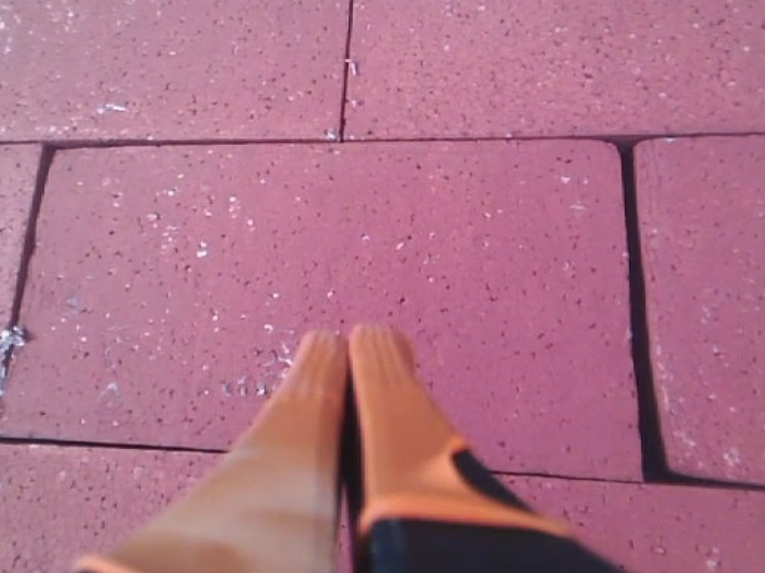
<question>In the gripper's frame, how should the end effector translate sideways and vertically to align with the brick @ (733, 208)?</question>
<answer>right by 13.3 cm / down by 2.3 cm</answer>
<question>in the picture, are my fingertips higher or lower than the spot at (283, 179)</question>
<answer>lower</answer>
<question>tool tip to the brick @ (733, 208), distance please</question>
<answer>18.9 cm</answer>
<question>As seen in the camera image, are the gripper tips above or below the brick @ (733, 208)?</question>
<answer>below</answer>
